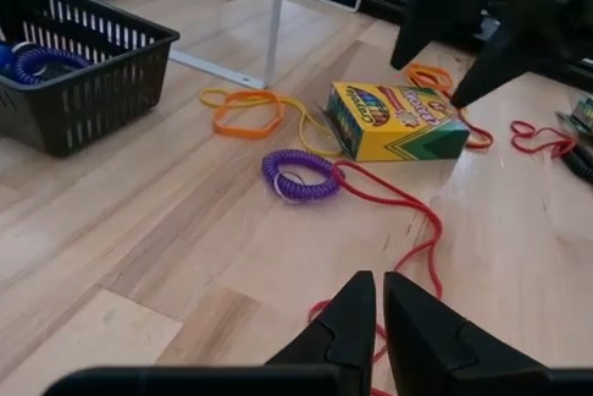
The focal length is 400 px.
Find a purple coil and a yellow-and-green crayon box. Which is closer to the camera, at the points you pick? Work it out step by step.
Purple coil: at (299, 193), depth ≈ 24.7 cm
Yellow-and-green crayon box: at (394, 122), depth ≈ 29.5 cm
Depths: 24.7 < 29.5
Closer: purple coil
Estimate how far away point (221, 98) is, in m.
0.320
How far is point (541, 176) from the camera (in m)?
0.346
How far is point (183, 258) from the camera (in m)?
0.201
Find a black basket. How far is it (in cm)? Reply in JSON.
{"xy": [55, 115], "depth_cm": 20.5}
